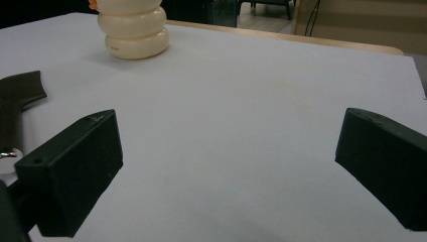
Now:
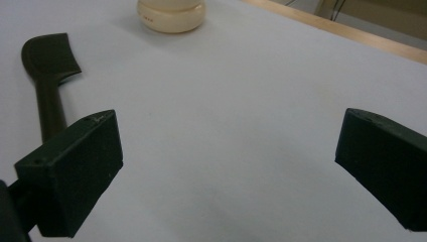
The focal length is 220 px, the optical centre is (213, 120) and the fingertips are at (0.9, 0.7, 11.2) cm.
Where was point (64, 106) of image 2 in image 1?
[24, 127]
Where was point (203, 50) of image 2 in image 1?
[167, 68]
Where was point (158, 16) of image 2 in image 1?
[124, 45]
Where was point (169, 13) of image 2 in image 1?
[134, 41]
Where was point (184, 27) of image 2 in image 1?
[149, 52]
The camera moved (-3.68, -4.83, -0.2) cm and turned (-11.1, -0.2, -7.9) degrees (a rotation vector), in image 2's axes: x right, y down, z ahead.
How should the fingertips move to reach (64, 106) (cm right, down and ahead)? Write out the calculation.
In image 1: (24, 127)
Lens distortion: small
With the camera's turn undone = (24, 127) rotated by (11.1, 0.2, 7.9) degrees = (25, 57)
Parallax in y = 57 - 106 = -49 px
Pixels from centre = 57 - 120 = -63 px
Depth = (focal length * move down - pixels from centre * move ahead) / parallax = (220 * (-4.83) - (-63) * (-0.2)) / (-49) = (-1062.6 - 12.6) / (-49) = -1075.2 / (-49) = 21.9 cm
Right of the camera = (x - centre x) * depth / focal length = (64 - 213) * 21.9 / 220 = -14.8 cm
Down from the camera = (y - centre y) * depth / focal length = (106 - 120) * 21.9 / 220 = -1.4 cm
Offset = (right, down, depth) - fingertips = (-14.8, -1.4, 21.9) - (0.9, 0.7, 11.2) = (-15.7, -2.1, 10.7) cm
Between the fingers? no
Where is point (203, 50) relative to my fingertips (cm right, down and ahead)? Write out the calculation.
In image 1: (167, 68)
Lens distortion: small
With the camera's turn undone = (167, 68) rotated by (11.1, 0.2, 7.9) degrees = (176, 14)
Parallax in y = 14 - 50 = -36 px
Pixels from centre = 14 - 120 = -106 px
Depth = (focal length * move down - pixels from centre * move ahead) / parallax = (220 * (-4.83) - (-106) * (-0.2)) / (-36) = (-1062.6 - 21.2) / (-36) = -1083.8 / (-36) = 30.1 cm
Right of the camera = (x - centre x) * depth / focal length = (203 - 213) * 30.1 / 220 = -1.4 cm
Down from the camera = (y - centre y) * depth / focal length = (50 - 120) * 30.1 / 220 = -9.6 cm
Offset = (right, down, depth) - fingertips = (-1.4, -9.6, 30.1) - (0.9, 0.7, 11.2) = (-2.3, -10.3, 18.9) cm
Between the fingers? no
